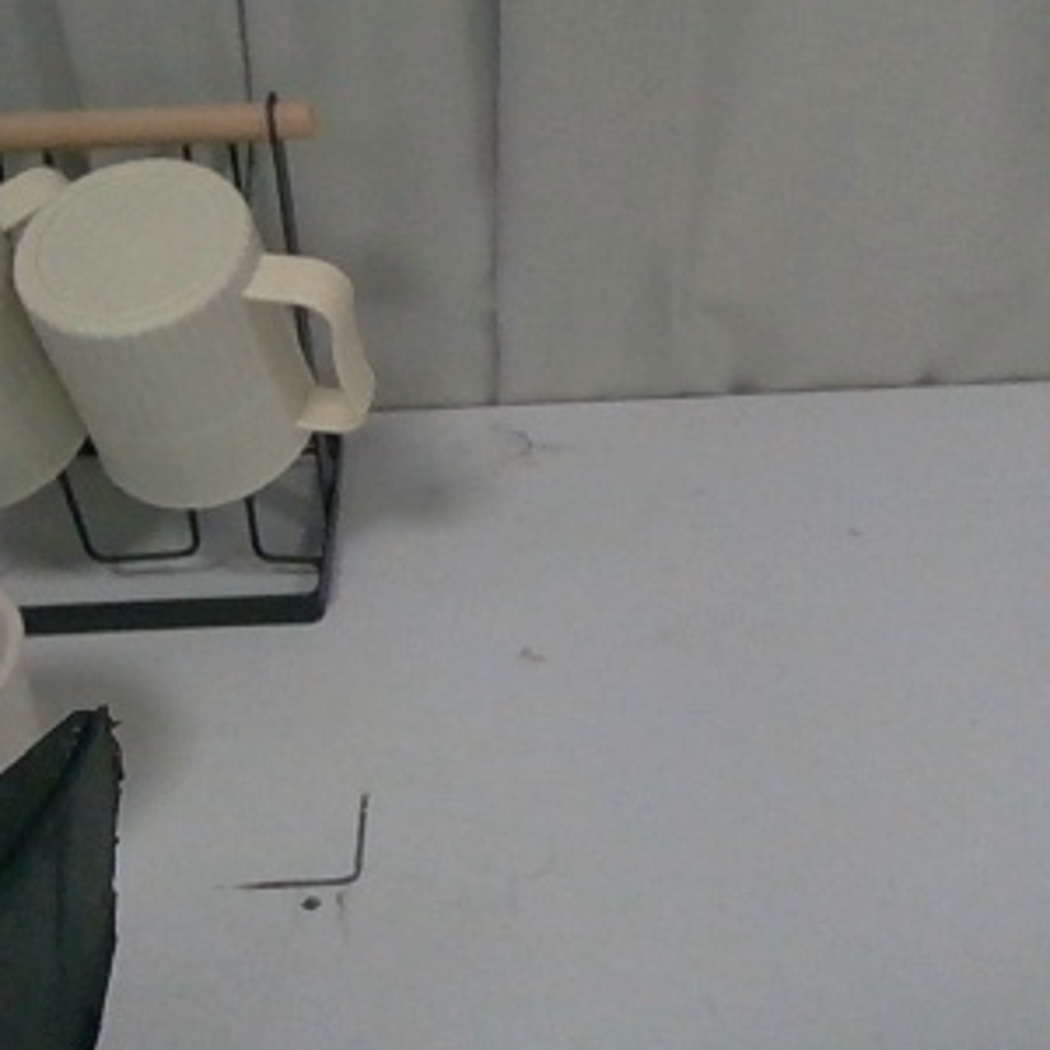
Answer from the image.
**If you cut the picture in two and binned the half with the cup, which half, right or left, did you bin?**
Left

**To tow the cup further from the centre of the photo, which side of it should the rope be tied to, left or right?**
Left

